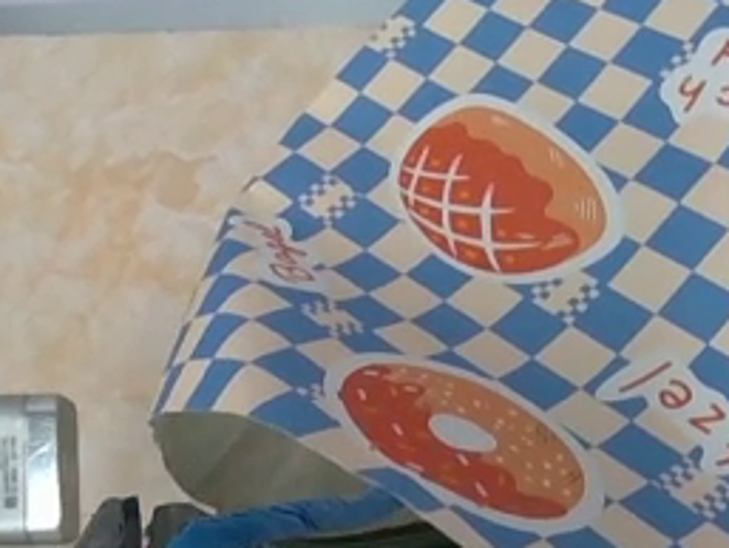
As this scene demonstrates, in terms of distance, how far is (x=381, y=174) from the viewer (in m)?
0.256

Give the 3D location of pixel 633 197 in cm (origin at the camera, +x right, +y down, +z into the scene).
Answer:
(5.4, -1.5, 24.3)

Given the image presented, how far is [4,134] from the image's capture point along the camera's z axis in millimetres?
565

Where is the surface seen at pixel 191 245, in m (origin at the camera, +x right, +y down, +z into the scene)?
(-0.078, -0.013, 0.500)

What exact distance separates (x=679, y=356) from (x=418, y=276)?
0.173 ft

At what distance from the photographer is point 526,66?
0.267 meters

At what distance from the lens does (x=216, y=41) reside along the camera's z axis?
53.8 cm

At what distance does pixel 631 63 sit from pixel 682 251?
0.050m

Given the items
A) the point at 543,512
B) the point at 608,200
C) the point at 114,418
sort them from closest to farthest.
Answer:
1. the point at 543,512
2. the point at 608,200
3. the point at 114,418

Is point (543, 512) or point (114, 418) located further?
point (114, 418)

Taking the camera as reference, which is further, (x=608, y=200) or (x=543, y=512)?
(x=608, y=200)

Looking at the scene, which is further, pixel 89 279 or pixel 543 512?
pixel 89 279

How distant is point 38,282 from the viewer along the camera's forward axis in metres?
0.523

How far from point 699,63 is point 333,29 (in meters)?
0.283

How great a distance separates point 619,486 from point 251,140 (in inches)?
13.30

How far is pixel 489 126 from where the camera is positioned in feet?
0.849

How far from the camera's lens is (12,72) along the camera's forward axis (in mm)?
580

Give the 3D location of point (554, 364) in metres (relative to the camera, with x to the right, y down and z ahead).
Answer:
(0.036, 0.018, 0.225)

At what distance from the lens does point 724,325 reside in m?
0.224

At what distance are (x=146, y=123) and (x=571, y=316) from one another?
34.7 cm

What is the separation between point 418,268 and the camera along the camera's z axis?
0.239 meters

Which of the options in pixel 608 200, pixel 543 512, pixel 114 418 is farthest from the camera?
pixel 114 418
